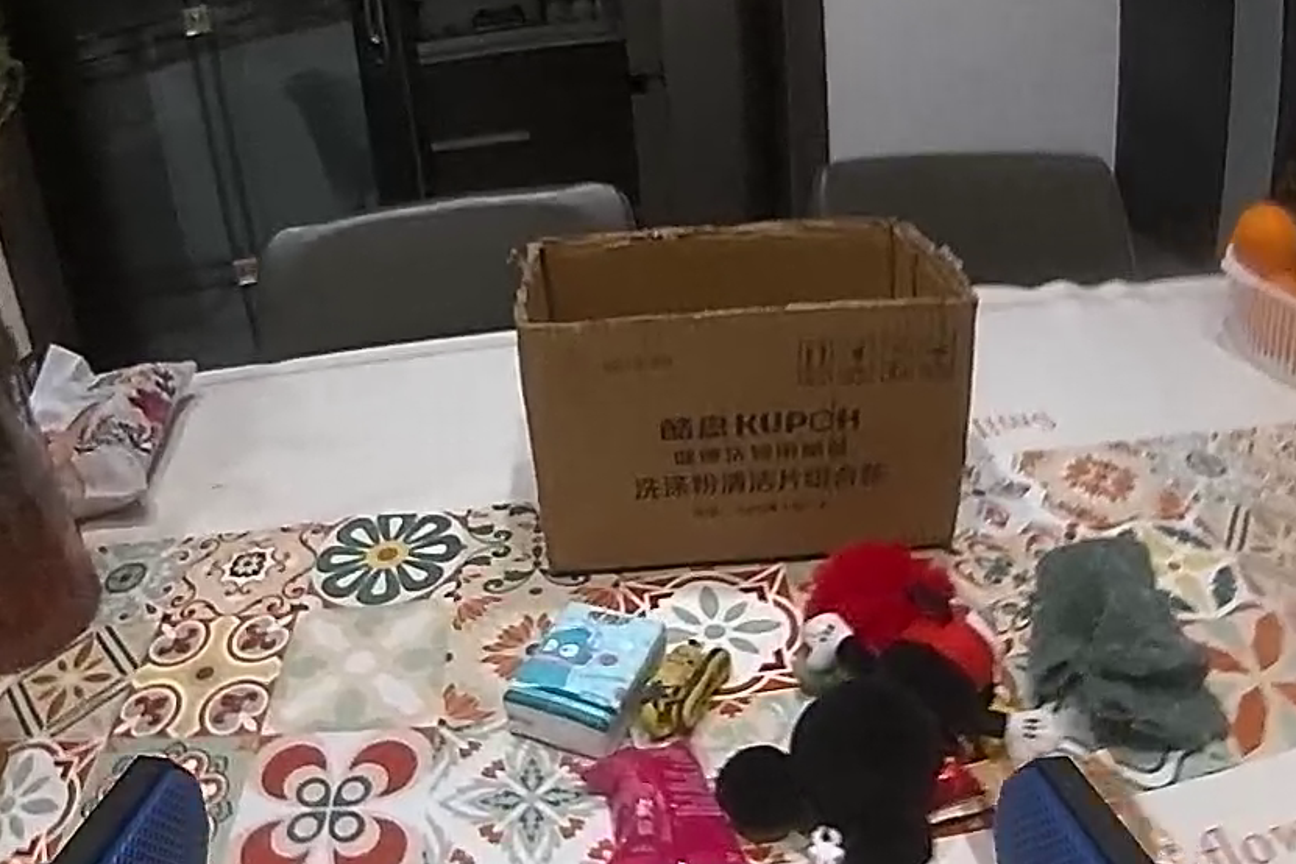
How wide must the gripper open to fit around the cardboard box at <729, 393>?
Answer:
I'd put it at 228 millimeters.
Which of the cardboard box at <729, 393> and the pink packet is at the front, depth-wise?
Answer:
The closer one is the pink packet.
